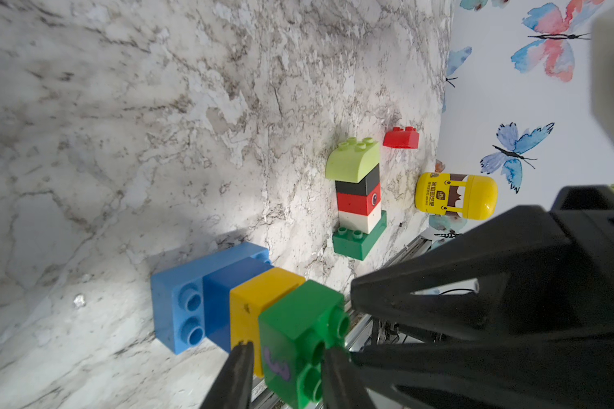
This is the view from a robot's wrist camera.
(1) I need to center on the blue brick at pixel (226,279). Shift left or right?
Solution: Left
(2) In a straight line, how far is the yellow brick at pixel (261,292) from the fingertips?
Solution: About 1.0 in
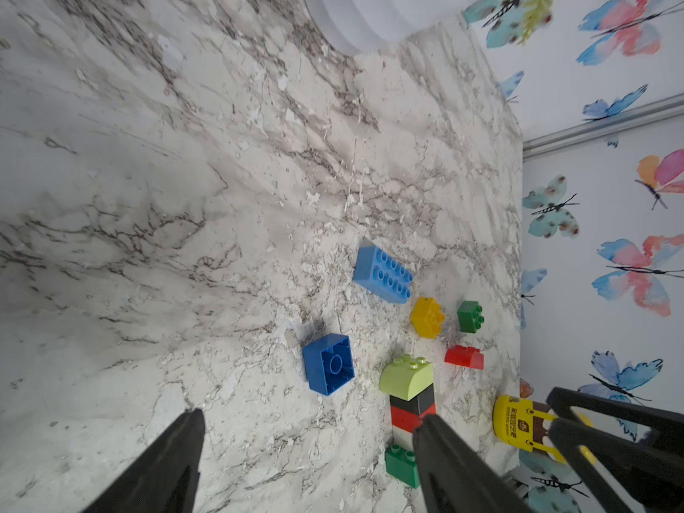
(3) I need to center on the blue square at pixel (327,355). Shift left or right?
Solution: Right
